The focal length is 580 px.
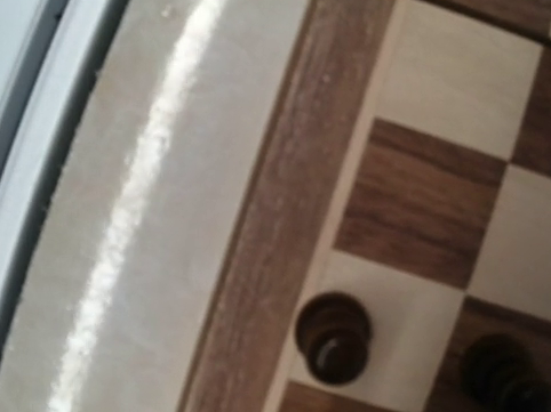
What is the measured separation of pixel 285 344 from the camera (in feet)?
0.404

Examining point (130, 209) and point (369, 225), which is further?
point (130, 209)

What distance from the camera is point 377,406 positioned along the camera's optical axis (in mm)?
122

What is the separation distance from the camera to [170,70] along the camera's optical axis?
0.489 ft

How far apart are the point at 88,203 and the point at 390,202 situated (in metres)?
0.079

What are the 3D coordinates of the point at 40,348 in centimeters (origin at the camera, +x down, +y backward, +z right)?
(3.9, -15.3, -6.5)

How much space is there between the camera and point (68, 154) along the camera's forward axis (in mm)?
152

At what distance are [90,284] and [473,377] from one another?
99mm

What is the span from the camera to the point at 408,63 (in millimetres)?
121

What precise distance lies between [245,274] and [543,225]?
6.6cm

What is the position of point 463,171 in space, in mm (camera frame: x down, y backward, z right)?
(-7, -120, 40)

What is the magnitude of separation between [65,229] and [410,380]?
9.6cm

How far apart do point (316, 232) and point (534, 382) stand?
0.173 ft

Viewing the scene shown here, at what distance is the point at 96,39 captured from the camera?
0.494 feet

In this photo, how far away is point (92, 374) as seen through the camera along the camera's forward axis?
0.152 metres

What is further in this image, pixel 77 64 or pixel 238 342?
pixel 77 64

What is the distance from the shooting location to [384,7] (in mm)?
121

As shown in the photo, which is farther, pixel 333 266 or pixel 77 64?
pixel 77 64

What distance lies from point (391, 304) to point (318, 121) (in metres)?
0.042

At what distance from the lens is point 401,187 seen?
12.1cm

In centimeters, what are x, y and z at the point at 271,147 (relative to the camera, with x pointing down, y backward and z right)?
(-1.2, -12.3, -0.1)
